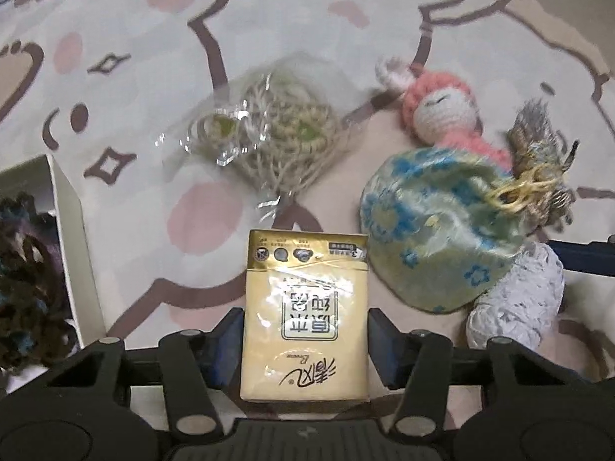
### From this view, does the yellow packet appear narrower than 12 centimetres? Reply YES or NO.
YES

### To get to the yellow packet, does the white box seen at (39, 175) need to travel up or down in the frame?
down

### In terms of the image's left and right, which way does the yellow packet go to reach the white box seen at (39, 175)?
left

